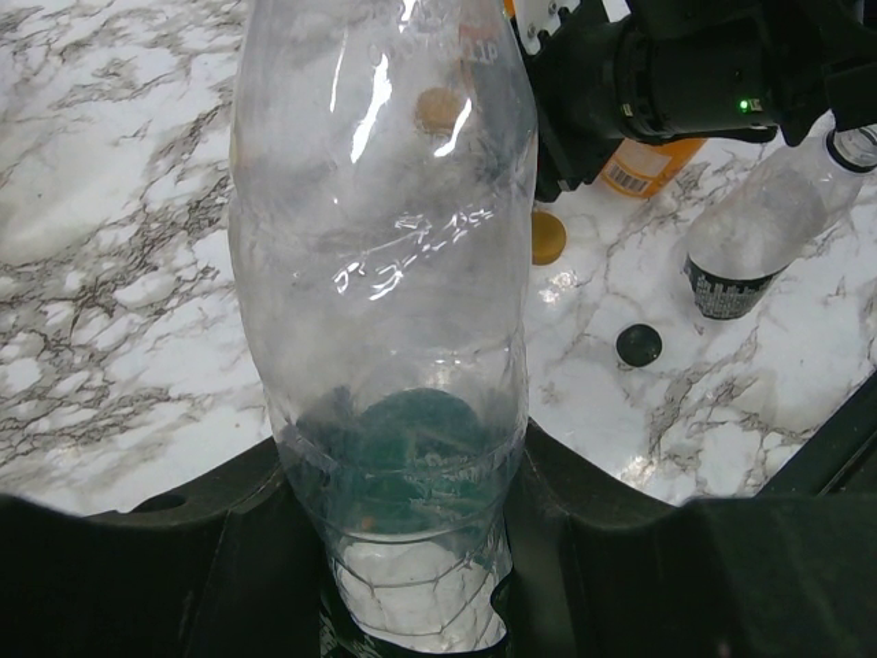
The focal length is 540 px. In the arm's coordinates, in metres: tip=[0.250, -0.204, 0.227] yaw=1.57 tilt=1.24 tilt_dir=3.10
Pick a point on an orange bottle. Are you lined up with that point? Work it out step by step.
Orange bottle: pixel (637, 172)
Where the gripper would land if it went straight down: (419, 403)
Gap right in the image ≈ 0.172 m
Gap up in the image ≈ 0.220 m
Image right, in the arm's axes = (cos(yaw), sin(yaw)) = (cos(1.57), sin(1.57)) = (0.001, 1.000)
Image up, in the arm's axes = (-sin(yaw), cos(yaw)) = (-1.000, 0.001)
Move = gap right * image right + gap up * image up = 0.172 * (0.001, 1.000) + 0.220 * (-1.000, 0.001) = (-0.220, 0.172) m
Goal = tip + move = (0.250, -0.204) + (-0.220, 0.172) = (0.030, -0.032) m
Length of the move = sqrt((-0.220)^2 + 0.172^2) = 0.279 m
Lined up (within 0.02 m)? 0.279 >= 0.02, so no
